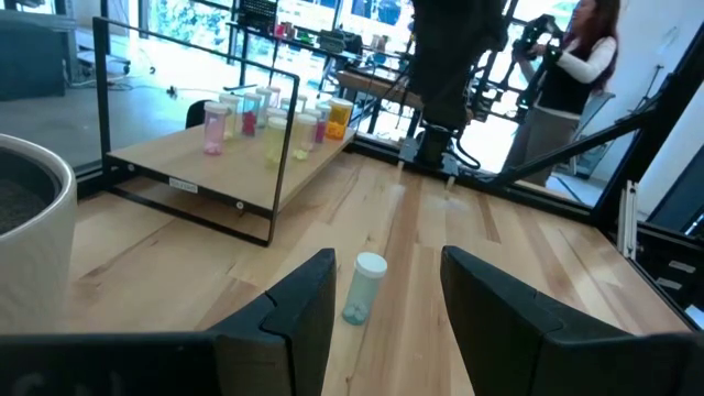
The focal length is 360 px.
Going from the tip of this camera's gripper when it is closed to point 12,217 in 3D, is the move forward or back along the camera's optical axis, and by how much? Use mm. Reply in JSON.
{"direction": "forward", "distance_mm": 51}

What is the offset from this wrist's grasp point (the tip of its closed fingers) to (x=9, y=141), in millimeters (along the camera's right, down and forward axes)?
(-183, -50, 67)

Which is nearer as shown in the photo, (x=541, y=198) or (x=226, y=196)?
(x=226, y=196)

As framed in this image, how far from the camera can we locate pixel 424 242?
48.6cm

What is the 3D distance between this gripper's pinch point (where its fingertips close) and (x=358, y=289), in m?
0.206

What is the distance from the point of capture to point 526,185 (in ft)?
2.630

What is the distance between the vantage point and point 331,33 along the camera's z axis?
3.173 meters

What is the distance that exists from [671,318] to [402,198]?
40.2 centimetres

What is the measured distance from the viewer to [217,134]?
0.493 m

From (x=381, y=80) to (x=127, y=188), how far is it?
6.016 ft

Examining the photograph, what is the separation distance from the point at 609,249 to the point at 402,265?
464mm

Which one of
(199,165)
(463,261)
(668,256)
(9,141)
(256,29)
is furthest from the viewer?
(256,29)

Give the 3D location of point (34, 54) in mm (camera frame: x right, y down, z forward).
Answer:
(-2063, -950, 2266)

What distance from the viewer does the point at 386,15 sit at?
10.384 ft

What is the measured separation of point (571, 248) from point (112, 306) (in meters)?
0.644

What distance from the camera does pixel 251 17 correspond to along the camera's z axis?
3.310 metres

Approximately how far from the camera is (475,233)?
1.819 feet

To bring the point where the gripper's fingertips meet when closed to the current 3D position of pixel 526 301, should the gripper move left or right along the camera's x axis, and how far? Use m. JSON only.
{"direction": "right", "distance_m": 0.023}

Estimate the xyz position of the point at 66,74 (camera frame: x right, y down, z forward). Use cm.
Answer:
(-210.1, -93.0, 255.7)

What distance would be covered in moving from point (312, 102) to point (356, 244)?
0.937ft

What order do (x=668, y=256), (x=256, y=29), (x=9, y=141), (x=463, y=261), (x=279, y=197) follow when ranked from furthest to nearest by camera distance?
(x=256, y=29), (x=668, y=256), (x=279, y=197), (x=9, y=141), (x=463, y=261)

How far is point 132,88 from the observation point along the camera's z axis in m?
2.999

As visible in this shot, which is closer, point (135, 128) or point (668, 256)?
point (668, 256)

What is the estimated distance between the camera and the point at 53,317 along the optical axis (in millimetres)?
163

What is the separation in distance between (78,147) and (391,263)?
2181 mm

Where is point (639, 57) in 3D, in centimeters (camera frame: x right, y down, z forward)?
(275.5, -140.1, 341.3)

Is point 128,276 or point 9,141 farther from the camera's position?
point 128,276
